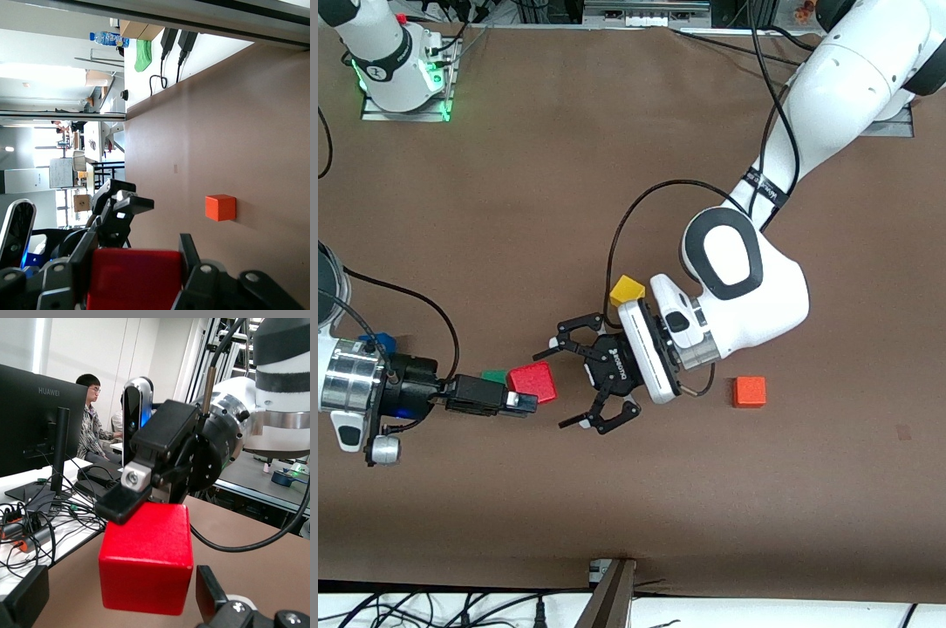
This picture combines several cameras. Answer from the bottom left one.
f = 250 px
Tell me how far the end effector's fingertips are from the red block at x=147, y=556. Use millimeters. approximately 19 mm
